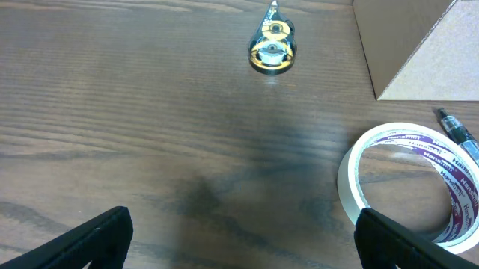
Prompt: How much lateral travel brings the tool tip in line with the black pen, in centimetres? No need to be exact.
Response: right: 18

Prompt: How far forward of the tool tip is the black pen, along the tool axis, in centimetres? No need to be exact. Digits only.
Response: 10

